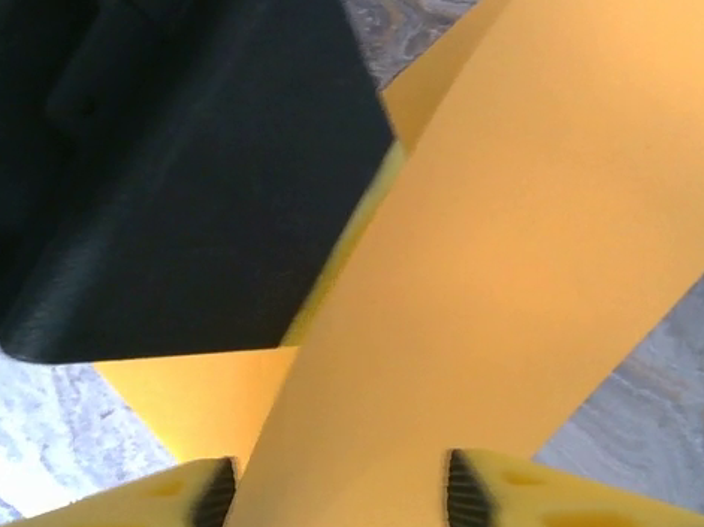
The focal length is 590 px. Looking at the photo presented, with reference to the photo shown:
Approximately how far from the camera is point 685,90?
143 mm

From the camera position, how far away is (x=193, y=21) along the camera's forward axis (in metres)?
0.067

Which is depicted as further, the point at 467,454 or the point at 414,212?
the point at 414,212

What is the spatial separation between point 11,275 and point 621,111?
0.444 ft

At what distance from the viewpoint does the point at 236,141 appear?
7.1cm

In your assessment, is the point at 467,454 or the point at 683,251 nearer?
the point at 467,454

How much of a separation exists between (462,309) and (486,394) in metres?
0.021

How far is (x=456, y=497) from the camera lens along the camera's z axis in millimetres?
89

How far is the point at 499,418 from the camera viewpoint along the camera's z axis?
5.58 inches

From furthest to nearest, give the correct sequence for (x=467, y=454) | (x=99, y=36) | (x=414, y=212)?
(x=414, y=212) > (x=467, y=454) > (x=99, y=36)

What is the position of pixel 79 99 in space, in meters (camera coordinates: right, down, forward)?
(-0.030, -0.018, 0.063)

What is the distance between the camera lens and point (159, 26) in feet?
0.216

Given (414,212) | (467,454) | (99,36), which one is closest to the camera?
(99,36)

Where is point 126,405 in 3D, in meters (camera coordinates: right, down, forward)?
(-0.058, 0.036, 0.147)

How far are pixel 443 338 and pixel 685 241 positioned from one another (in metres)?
0.066

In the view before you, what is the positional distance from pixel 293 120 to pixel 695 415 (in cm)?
13.4

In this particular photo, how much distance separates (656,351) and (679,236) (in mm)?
30

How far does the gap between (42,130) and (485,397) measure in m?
0.111

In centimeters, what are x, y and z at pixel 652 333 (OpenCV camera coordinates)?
(7.8, 1.8, 15.3)

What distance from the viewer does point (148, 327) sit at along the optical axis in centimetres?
7.2

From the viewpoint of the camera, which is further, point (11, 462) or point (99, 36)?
point (11, 462)

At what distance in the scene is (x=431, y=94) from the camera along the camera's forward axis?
15.6 centimetres

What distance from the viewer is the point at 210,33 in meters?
0.065
